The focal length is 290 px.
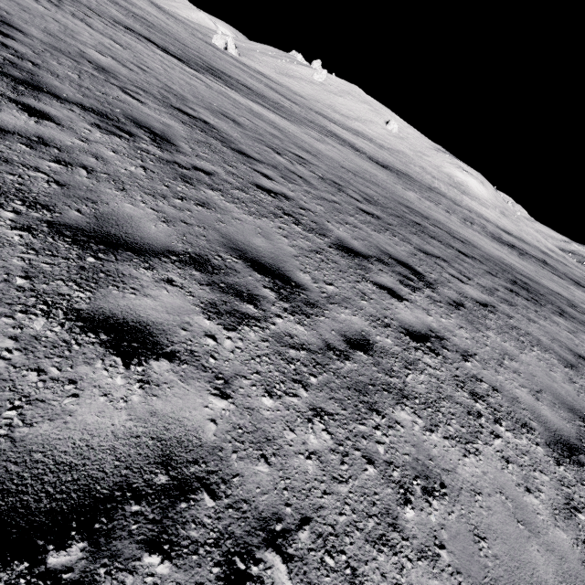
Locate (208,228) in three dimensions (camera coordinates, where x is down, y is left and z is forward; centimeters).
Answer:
(-82, 108, 377)

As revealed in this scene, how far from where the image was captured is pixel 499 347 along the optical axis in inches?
212

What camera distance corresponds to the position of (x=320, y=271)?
14.2ft

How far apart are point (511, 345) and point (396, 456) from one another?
16.2 feet

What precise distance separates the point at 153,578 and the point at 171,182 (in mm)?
4347

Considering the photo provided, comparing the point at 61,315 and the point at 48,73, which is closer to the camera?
the point at 61,315

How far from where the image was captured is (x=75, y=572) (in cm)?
114

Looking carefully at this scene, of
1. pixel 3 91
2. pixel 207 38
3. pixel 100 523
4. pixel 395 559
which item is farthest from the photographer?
pixel 207 38

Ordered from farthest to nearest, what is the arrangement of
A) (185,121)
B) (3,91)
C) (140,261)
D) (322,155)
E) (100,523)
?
(322,155), (185,121), (3,91), (140,261), (100,523)

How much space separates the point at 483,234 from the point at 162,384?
88.0ft

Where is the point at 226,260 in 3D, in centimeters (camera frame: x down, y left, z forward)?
(-36, 77, 338)

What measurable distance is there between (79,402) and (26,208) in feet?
6.42

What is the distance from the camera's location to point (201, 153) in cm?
602

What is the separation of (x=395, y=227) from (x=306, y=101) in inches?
2357

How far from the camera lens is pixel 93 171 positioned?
3508 millimetres

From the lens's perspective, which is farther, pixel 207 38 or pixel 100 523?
pixel 207 38

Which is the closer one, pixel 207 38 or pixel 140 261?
pixel 140 261

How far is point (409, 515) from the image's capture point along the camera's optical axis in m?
2.01

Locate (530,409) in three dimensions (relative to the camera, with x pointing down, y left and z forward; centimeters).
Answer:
(162, -332, 407)

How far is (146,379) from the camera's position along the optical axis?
6.10 ft

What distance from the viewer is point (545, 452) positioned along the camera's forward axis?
11.2ft

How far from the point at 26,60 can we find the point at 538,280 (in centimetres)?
2202

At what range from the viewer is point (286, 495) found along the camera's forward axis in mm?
1726
